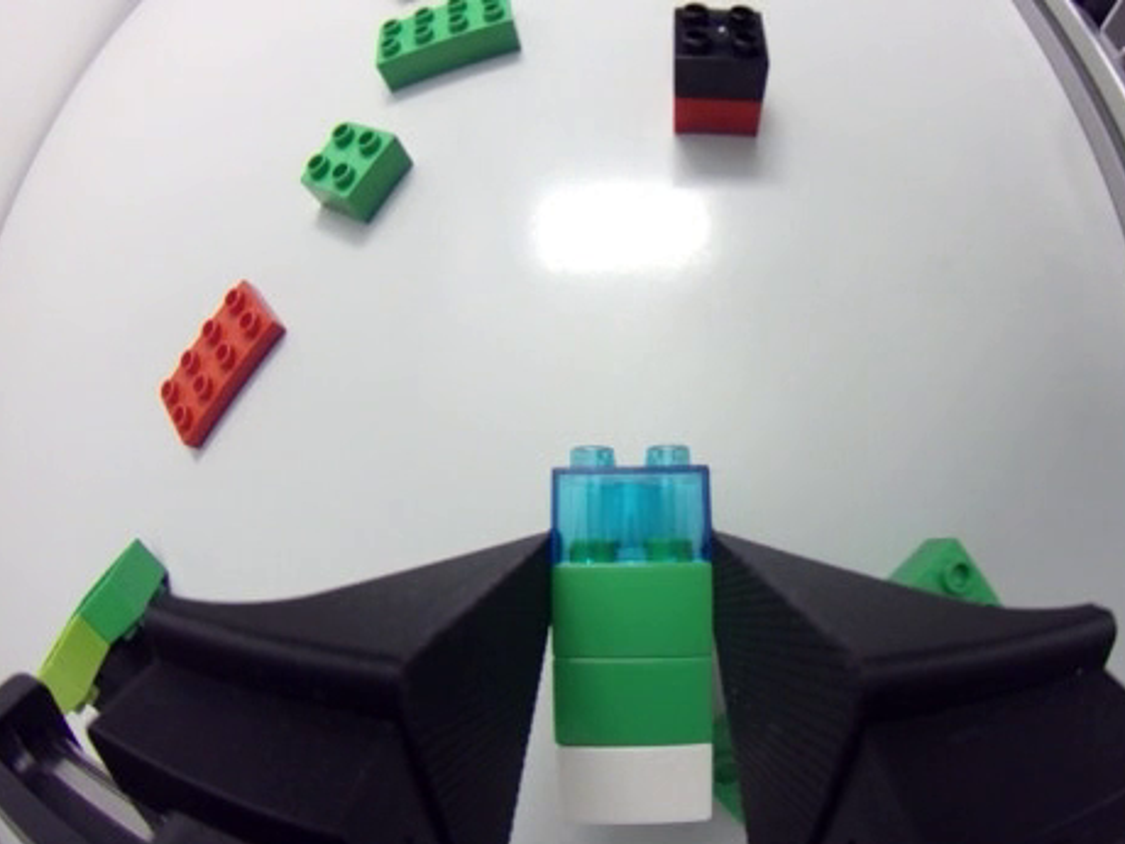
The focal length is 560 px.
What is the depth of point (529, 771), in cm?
13.9
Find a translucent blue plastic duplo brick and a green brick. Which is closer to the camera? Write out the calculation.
Translucent blue plastic duplo brick: pixel (629, 512), depth ≈ 10.5 cm
Green brick: pixel (363, 162), depth ≈ 17.6 cm
Depths: 10.5 < 17.6
Answer: translucent blue plastic duplo brick
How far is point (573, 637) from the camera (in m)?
0.101
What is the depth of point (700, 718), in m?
0.098
